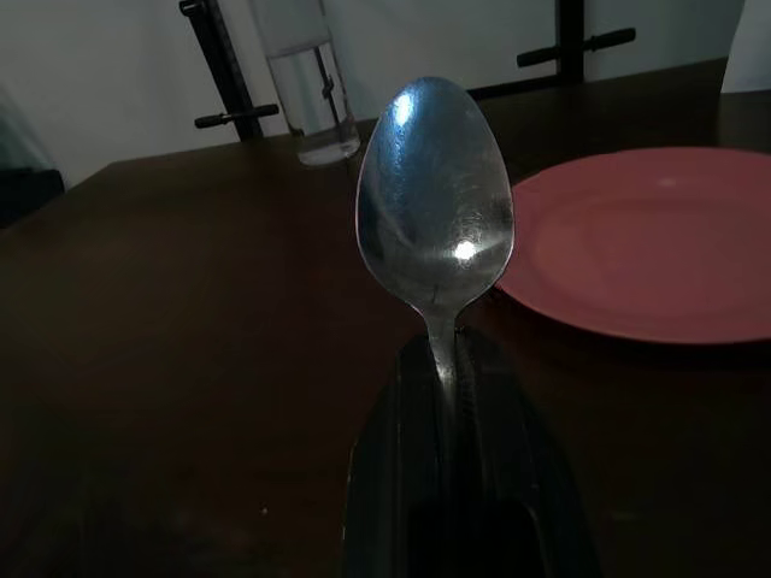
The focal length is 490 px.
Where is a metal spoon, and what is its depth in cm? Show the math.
Location: (435, 198)
Edge pixels: (355, 230), (513, 230)
Size in the image = 513 − 355 = 158 px
Actual size ≈ 3.9 cm
Depth = focal length × actual size ÷ size in the image = 490 × 3.9 ÷ 158 = 12.1 cm
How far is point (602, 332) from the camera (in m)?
0.210
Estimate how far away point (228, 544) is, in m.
0.188
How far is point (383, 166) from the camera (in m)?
0.124
